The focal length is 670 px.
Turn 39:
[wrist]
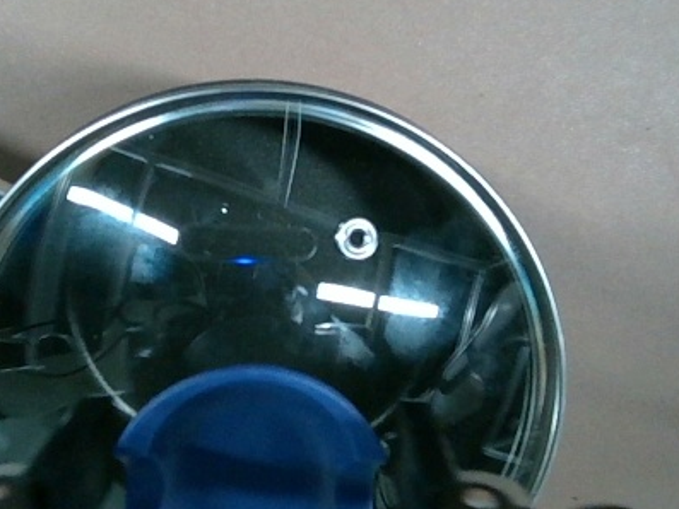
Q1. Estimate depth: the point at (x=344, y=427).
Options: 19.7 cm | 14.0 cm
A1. 14.0 cm

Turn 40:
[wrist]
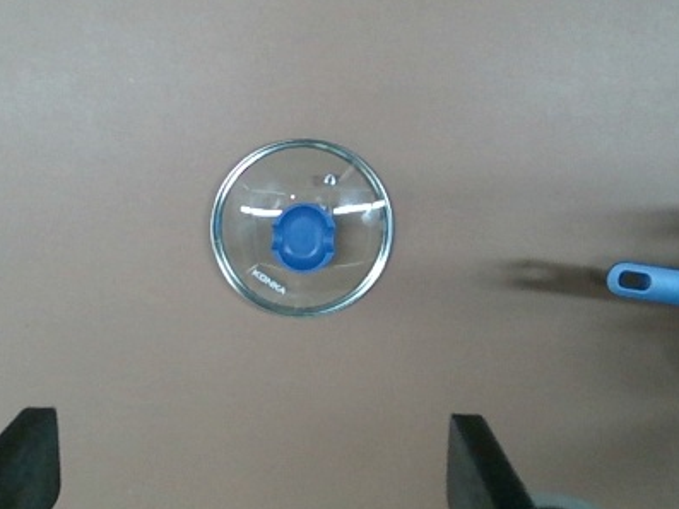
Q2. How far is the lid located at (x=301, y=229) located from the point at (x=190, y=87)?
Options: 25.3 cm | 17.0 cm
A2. 17.0 cm

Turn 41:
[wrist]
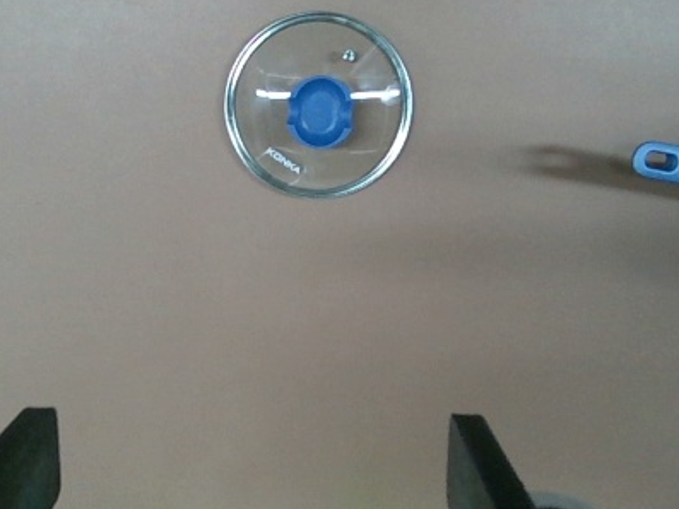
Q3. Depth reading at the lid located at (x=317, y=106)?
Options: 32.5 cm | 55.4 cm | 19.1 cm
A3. 55.4 cm

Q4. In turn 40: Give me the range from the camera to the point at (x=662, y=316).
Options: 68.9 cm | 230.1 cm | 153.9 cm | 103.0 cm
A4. 68.9 cm

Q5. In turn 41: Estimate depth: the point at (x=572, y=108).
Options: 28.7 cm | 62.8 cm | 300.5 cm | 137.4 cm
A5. 62.8 cm

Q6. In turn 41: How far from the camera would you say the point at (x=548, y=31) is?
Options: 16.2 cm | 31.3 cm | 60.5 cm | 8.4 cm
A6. 60.5 cm

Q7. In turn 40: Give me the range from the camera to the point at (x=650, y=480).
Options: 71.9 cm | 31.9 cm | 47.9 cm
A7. 71.9 cm

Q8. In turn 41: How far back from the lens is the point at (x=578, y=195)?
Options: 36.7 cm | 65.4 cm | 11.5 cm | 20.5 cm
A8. 65.4 cm

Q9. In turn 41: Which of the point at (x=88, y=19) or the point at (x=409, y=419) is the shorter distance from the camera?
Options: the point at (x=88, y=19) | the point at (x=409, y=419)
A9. the point at (x=88, y=19)

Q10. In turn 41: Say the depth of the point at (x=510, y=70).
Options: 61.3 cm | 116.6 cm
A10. 61.3 cm

